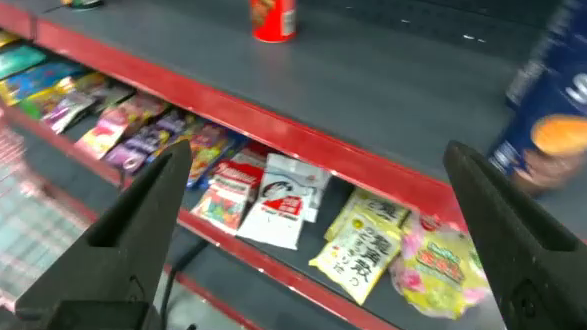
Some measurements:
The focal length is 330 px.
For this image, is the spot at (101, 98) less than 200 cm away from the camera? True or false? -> True.
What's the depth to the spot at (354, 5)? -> About 56.5 cm.
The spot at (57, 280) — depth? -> About 6.8 cm.
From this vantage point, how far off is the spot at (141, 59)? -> About 46.7 cm.
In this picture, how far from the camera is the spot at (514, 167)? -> About 28.1 cm.
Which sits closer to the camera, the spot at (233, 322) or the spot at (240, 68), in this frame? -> The spot at (240, 68).
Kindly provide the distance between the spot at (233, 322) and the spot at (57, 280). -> About 113.6 cm.
